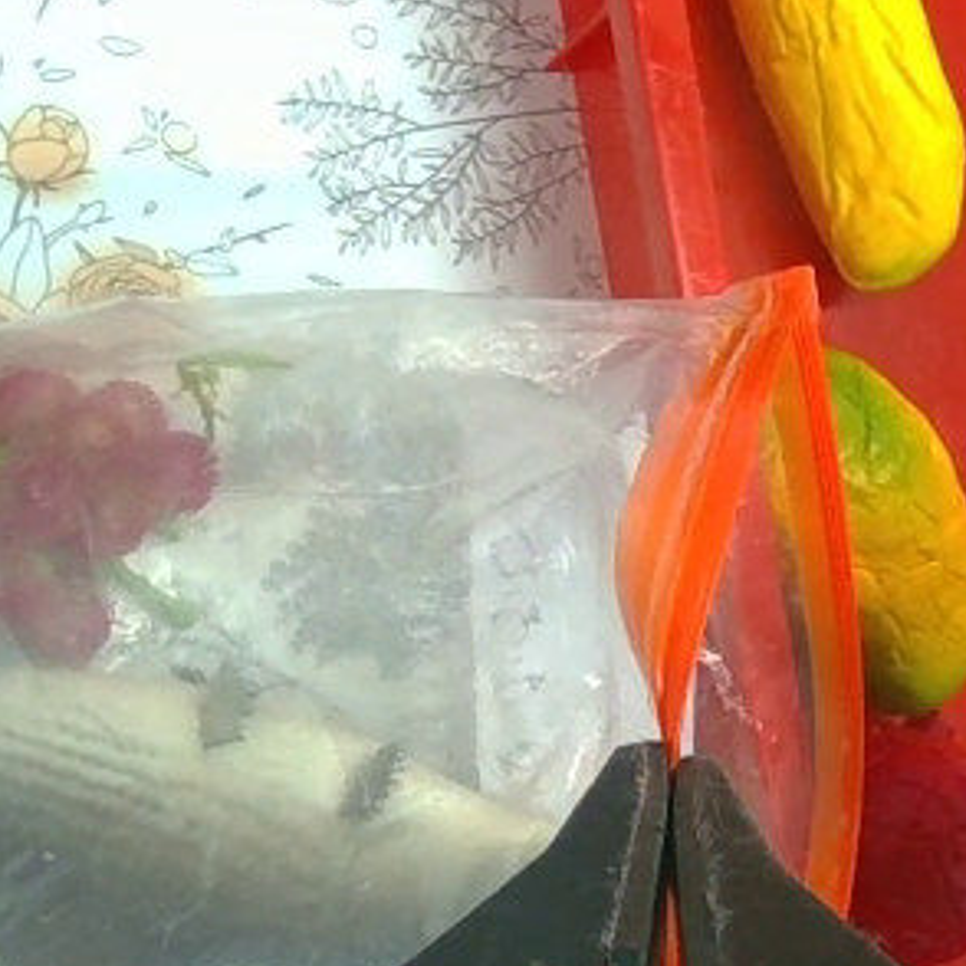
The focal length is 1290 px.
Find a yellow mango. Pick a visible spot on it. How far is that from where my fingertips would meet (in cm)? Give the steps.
Where the fingertips would meet: at (668, 782), depth ~ 14.9 cm
Yellow mango: at (832, 31), depth ~ 33.6 cm
Forward = object depth - fingertip depth = 33.6 - 14.9 = 18.7 cm
Right of the fingertips ~ 4.1 cm
Down from the fingertips ~ -17.4 cm
Straight-line distance = sqrt(forward**2 + right**2 + down**2) = sqrt(18.7**2 + 4.1**2 + (-17.4)**2) = 25.9 cm
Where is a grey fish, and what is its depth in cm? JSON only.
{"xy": [119, 829], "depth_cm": 26.9}
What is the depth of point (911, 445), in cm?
32.8
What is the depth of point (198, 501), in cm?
29.4
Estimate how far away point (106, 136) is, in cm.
30.0
